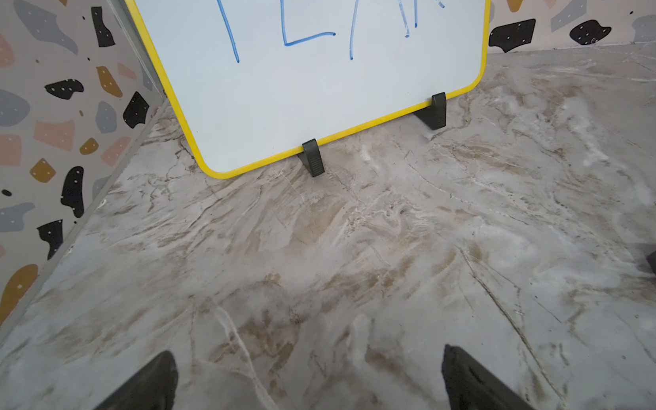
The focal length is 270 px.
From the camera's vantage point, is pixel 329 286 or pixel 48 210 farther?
pixel 48 210

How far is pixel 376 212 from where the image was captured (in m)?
0.23

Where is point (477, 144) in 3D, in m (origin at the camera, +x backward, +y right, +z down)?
(-0.272, 0.145, -0.055)

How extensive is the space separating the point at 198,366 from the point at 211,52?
0.21 metres

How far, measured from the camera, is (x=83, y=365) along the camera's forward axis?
16.4cm

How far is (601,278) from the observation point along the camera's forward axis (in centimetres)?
18.6

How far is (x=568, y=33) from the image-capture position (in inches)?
15.80

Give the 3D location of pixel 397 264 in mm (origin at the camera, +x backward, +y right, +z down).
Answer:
(-198, 50, 41)

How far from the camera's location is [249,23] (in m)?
0.20

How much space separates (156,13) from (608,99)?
433 mm

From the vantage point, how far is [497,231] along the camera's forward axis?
0.21 m

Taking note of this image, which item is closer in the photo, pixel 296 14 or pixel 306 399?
pixel 306 399

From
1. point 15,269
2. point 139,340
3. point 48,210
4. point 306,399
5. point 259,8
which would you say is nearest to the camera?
point 306,399

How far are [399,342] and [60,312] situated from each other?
0.810 ft

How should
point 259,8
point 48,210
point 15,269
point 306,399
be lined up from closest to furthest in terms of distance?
point 306,399 < point 259,8 < point 15,269 < point 48,210

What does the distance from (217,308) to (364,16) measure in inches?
9.72

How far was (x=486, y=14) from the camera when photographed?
0.27 meters

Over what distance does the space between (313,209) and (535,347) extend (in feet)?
0.56

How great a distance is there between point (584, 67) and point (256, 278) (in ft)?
1.45

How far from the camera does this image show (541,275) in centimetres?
18.9

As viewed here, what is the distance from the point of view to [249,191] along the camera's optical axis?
25.0 centimetres

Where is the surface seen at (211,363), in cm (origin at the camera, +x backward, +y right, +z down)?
(-16.2, -7.4, 9.4)
